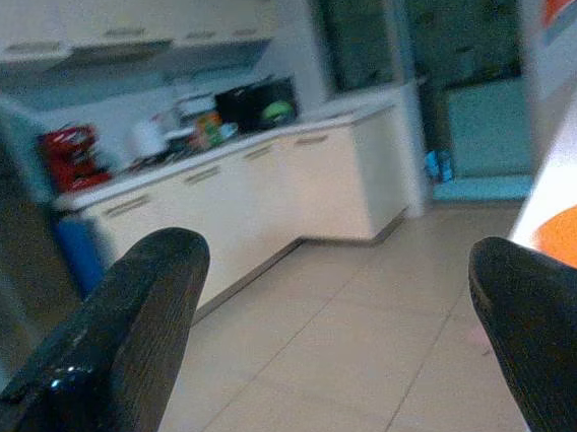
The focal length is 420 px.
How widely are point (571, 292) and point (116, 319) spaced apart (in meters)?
0.075

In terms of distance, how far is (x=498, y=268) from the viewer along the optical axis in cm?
8.7

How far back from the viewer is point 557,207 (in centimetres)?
44.8

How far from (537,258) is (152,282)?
75mm

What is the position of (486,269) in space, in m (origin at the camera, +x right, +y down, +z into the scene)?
(0.045, 0.012, 0.091)

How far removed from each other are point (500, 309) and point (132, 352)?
0.234 ft

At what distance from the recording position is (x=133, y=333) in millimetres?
64

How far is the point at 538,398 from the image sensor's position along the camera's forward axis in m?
0.072

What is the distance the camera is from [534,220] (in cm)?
43.2

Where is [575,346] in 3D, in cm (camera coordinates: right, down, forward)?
(4.5, 2.0, 6.2)

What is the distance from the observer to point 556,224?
1.255ft

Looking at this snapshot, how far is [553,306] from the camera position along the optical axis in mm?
68

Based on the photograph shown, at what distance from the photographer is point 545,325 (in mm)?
70

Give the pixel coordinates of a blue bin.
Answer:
[79, 253]
